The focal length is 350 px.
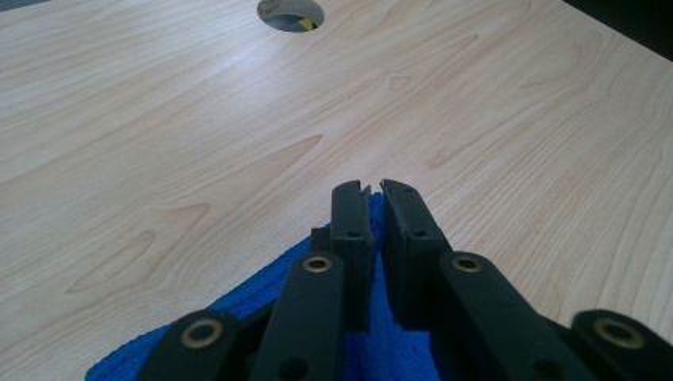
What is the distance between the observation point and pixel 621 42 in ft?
1.011

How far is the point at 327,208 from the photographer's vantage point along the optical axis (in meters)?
0.170

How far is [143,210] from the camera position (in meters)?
0.154

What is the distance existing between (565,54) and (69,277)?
0.360m

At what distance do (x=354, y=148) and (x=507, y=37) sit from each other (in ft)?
0.618

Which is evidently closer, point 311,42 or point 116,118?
point 116,118

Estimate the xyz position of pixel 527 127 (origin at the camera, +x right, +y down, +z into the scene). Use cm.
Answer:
(12.5, -4.1, 22.6)

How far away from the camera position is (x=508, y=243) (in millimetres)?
175

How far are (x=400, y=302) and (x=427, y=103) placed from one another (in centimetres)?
17.0

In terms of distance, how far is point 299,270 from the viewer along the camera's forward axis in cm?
6.9

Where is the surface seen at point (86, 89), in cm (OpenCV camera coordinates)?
(-13.6, -5.5, 18.6)

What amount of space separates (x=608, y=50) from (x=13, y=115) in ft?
1.396

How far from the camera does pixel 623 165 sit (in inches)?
8.67

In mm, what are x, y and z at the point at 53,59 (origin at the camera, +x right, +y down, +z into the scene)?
(-161, -74, 193)

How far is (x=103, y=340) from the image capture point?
4.93 inches

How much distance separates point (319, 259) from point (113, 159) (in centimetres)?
14.3

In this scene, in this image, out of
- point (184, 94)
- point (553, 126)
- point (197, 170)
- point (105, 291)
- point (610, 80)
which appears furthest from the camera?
point (610, 80)

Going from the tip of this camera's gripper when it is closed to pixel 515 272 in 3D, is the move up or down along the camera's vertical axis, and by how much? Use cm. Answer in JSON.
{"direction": "down", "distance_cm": 3.2}

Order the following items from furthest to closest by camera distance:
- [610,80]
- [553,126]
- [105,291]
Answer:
[610,80] > [553,126] > [105,291]

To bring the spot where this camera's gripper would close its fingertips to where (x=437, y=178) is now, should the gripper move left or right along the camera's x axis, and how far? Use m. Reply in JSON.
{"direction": "right", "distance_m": 0.046}

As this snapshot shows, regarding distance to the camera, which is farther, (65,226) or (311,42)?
(311,42)

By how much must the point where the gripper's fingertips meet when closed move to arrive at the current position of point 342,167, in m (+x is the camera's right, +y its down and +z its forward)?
(-0.007, -0.020, 0.070)

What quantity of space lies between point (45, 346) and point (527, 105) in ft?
0.941

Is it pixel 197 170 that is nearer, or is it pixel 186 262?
pixel 186 262

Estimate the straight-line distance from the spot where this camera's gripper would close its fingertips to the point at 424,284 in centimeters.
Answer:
4.0

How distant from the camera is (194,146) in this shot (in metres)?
0.177

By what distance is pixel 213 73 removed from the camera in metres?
0.207
